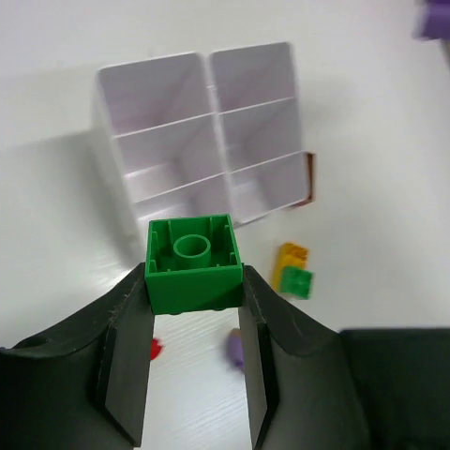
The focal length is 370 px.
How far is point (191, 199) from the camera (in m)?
0.417
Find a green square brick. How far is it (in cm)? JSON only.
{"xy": [193, 274], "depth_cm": 12.5}
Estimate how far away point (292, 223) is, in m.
0.469
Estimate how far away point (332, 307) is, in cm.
46.7
